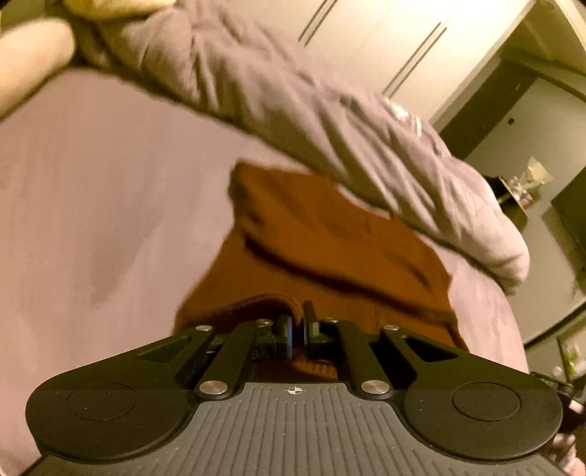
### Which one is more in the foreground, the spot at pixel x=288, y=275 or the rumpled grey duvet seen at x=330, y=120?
the spot at pixel x=288, y=275

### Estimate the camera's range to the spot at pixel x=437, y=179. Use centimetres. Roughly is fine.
56 cm

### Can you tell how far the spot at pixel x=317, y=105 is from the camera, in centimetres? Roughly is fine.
50 cm

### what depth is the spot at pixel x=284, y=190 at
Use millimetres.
396 mm

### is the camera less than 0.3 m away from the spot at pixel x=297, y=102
no

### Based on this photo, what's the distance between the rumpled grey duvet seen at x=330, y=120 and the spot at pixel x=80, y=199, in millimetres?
450 mm

